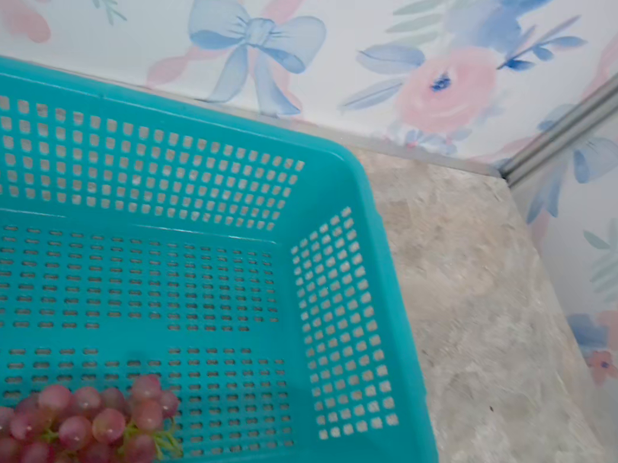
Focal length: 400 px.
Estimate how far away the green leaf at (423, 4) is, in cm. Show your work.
Real size ≈ 5.3 cm
Opposite edges: (392, 13), (442, 0)
Size in pixels = √((442 - 392)² + (13 - 0)²) = 52 px
Depth = focal length × real size / size in pixels = 400 × 5.3 / 52 = 40.8 cm
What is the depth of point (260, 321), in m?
0.35
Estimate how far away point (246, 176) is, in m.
0.33
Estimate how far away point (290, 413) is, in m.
0.33
